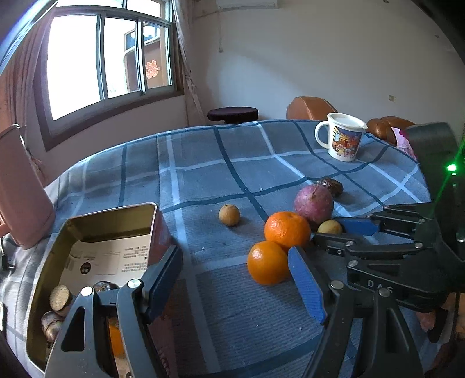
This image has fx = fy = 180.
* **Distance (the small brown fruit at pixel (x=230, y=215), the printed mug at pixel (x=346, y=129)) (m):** 0.310
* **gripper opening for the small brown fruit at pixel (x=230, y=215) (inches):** 1.0
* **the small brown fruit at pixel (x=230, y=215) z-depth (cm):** 20.3
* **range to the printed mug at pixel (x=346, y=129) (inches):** 11.9
